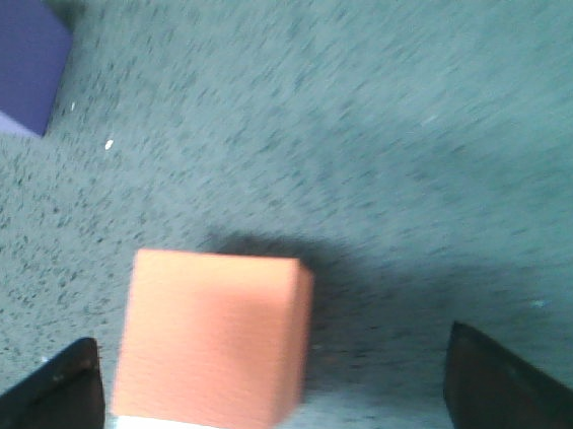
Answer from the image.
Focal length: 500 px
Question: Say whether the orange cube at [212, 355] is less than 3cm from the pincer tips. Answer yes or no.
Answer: no

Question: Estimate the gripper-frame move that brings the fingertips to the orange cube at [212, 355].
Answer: Go 21mm left, 29mm down and 47mm forward.

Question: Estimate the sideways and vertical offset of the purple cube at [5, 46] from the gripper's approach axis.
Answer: It's 122mm left and 69mm up.

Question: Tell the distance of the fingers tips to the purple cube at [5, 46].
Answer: About 202mm straight-line.

